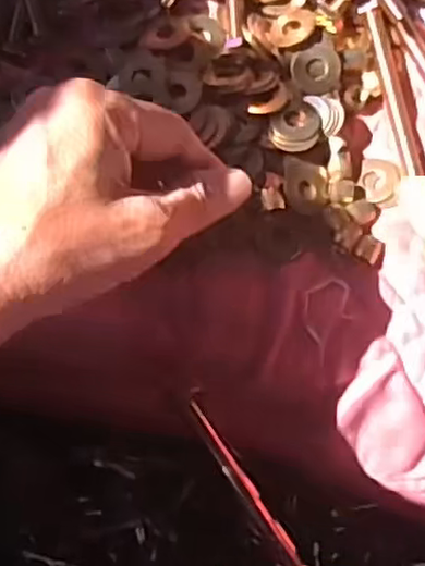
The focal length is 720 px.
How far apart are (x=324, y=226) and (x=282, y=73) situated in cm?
8.3

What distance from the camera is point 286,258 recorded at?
355 mm

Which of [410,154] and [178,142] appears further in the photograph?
[410,154]

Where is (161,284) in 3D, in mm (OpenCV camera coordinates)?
(-24, 1, 343)

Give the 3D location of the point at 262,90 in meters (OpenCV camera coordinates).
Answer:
(0.025, -0.098, 0.366)

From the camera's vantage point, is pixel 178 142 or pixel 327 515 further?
pixel 327 515

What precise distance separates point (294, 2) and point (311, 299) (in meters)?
0.17

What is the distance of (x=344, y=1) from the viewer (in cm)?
38.1

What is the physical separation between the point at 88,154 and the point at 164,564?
0.50 meters

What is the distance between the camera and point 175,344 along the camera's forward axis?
34.8 centimetres

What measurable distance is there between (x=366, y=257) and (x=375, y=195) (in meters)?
0.04

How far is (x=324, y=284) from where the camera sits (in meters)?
0.35

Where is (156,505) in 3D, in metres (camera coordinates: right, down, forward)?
(-0.050, 0.200, 0.637)

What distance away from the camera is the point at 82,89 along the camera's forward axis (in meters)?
0.24

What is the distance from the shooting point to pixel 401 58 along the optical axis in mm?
389

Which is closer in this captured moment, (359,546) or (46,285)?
(46,285)

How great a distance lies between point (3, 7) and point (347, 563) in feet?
1.92

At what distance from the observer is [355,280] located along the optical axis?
354 mm

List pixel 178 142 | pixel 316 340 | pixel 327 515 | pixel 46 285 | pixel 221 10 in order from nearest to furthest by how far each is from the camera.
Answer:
pixel 46 285 < pixel 178 142 < pixel 316 340 < pixel 221 10 < pixel 327 515

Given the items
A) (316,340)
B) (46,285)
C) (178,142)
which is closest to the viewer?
(46,285)

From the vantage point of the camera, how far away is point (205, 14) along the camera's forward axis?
1.279ft

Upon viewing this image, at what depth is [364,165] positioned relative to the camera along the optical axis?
37.6 centimetres

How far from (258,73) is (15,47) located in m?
0.12
